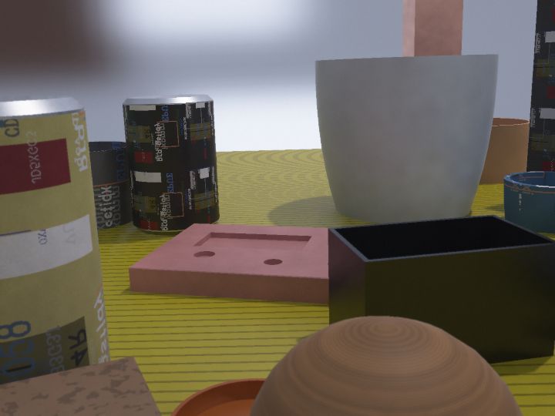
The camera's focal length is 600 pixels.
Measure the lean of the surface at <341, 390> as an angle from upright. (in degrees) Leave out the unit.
54

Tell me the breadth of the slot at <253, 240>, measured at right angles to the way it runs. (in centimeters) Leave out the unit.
3.4

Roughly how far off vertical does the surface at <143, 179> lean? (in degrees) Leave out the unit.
0

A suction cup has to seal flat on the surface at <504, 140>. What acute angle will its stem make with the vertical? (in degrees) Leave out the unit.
89

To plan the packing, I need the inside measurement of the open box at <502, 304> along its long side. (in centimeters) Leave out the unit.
8.4

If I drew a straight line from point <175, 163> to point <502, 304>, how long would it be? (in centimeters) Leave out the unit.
28.8

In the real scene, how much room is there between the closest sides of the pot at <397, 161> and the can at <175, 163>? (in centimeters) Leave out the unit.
9.2

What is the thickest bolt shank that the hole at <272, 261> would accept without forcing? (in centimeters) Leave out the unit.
1.1

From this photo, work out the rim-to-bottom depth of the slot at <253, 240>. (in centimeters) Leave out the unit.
0.4

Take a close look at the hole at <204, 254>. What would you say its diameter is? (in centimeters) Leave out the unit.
1.4

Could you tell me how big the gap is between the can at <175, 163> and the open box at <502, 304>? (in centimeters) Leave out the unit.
20.9

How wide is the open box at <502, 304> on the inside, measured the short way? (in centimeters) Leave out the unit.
5.0

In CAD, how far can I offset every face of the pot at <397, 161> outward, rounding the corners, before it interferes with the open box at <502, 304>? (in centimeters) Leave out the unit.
16.6

